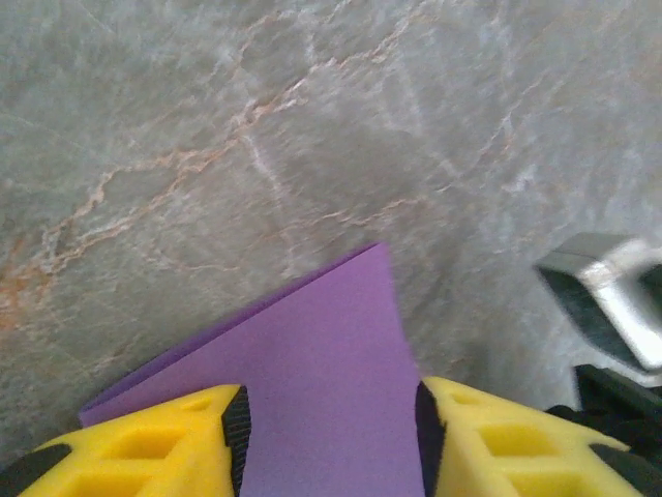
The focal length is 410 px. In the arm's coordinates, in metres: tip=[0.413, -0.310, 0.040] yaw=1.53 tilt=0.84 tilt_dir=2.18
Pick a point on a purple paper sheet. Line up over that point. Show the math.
Purple paper sheet: at (321, 356)
Going straight down, the gripper lands at: (274, 377)
Offset right in the image: about 0.016 m
Offset up in the image: about 0.004 m
Image right, in the arm's axes = (cos(yaw), sin(yaw)) = (cos(1.53), sin(1.53)) = (0.041, 0.999)
Image up, in the arm's axes = (-sin(yaw), cos(yaw)) = (-0.999, 0.041)
Move = offset right * image right + offset up * image up = 0.016 * (0.041, 0.999) + 0.004 * (-0.999, 0.041) = (-0.003, 0.016) m
New position = tip + move = (0.413, -0.310) + (-0.003, 0.016) = (0.410, -0.294) m
Length of the move = sqrt((-0.003)^2 + 0.016^2) = 0.016 m
Lined up to begin with (within 0.02 m)? 0.016 < 0.02, so yes
